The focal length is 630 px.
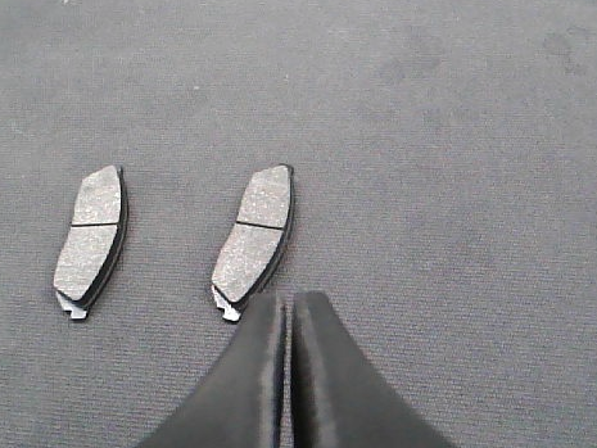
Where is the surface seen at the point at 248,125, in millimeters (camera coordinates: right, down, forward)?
(-37, -73, 467)

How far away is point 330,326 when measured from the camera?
106 mm

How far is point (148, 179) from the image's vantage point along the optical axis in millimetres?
450

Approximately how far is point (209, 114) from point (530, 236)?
0.24 meters

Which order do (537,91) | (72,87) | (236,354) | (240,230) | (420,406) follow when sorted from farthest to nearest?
(72,87), (537,91), (240,230), (420,406), (236,354)

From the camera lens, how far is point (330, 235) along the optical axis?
1.337 ft

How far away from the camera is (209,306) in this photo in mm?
390

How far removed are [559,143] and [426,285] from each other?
0.14m

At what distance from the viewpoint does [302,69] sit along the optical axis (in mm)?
493

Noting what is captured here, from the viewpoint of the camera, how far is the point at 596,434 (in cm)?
32.8

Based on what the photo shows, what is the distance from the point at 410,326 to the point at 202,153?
19.3cm

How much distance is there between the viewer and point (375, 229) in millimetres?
406

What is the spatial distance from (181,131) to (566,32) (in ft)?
0.99

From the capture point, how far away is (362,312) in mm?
377

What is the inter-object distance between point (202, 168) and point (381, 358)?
184mm

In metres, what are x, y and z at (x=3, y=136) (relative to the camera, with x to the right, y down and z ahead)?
(-0.228, -0.068, 0.488)

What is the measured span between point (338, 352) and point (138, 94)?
1.443 feet

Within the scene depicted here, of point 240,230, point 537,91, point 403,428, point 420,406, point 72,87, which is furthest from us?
point 72,87

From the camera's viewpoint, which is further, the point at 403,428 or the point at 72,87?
the point at 72,87

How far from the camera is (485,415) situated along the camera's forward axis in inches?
13.35

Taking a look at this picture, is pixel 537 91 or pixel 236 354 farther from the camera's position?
pixel 537 91

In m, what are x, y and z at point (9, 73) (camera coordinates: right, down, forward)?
(-0.243, -0.126, 0.528)
